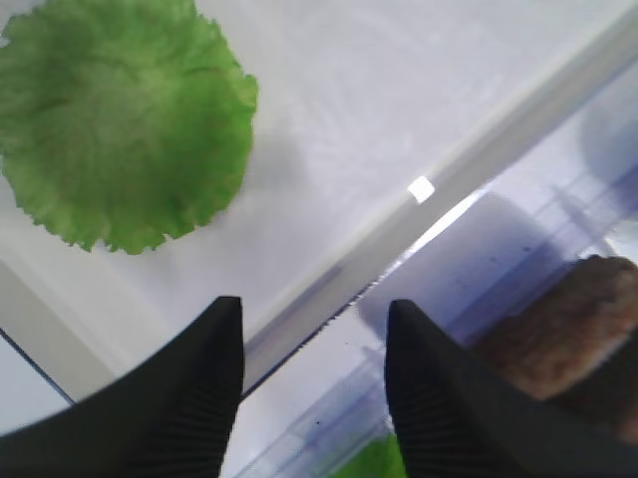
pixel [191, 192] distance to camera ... 21 cm
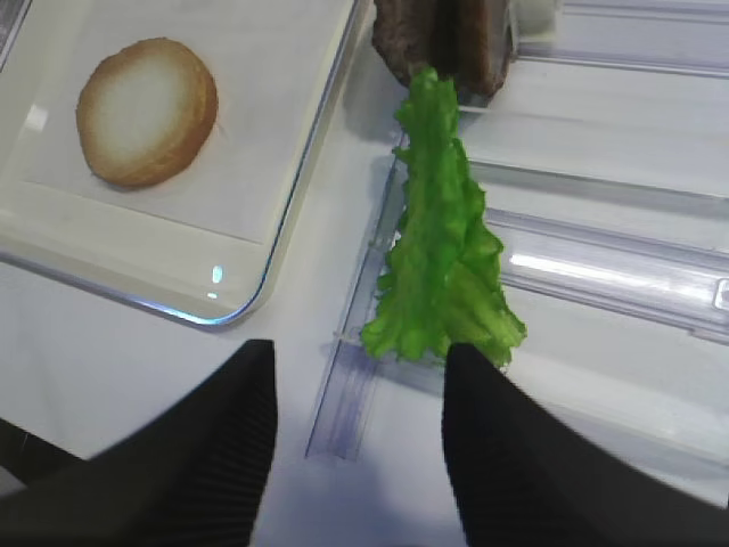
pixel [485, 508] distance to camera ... 9 cm
